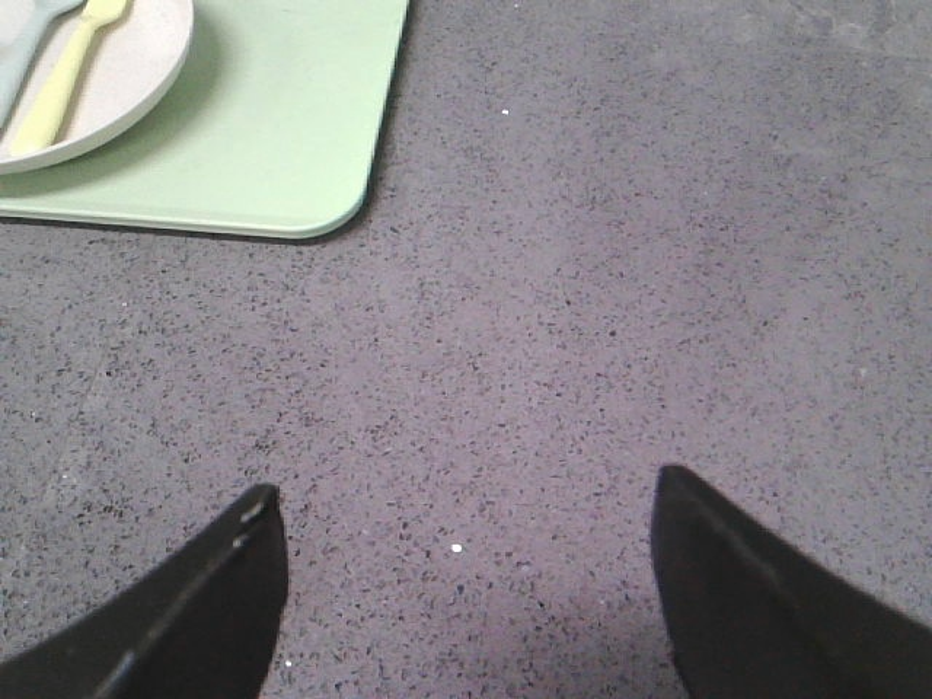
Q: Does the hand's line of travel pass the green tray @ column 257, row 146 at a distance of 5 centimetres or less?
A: No
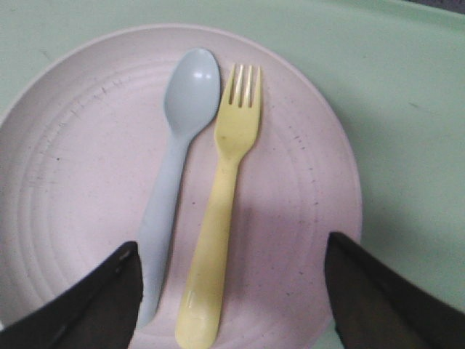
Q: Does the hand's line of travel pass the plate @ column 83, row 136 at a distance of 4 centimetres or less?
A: No
